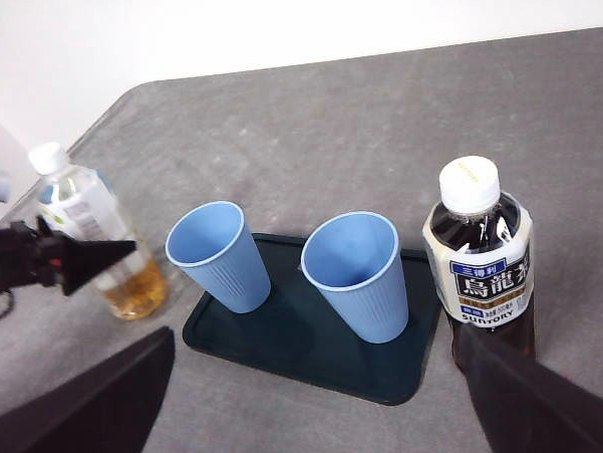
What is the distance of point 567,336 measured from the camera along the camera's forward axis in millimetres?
366

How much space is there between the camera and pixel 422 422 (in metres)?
0.362

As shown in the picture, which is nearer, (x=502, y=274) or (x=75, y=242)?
(x=502, y=274)

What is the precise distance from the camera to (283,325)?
46.6 centimetres

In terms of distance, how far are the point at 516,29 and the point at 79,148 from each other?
32.00 inches

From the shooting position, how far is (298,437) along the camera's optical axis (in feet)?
1.273

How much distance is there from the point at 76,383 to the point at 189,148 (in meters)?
0.724

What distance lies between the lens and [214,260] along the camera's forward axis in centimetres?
41.6

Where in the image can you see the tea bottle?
(137, 290)

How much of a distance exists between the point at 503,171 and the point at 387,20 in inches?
14.21

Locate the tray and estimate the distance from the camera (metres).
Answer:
(290,333), 0.457 metres

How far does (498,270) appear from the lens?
0.253 metres

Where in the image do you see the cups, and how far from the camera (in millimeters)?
(220, 254), 417 millimeters

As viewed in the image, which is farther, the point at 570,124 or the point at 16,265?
the point at 570,124

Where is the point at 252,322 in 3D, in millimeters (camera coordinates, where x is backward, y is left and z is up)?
(-482, 52, -103)

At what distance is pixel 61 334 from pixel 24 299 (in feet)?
0.399

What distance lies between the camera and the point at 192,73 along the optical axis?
968 mm

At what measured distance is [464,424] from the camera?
0.351 meters

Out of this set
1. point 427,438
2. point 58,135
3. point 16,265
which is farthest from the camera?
point 58,135

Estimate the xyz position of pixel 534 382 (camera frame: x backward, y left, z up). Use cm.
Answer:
(-8.7, -4.5, -3.0)
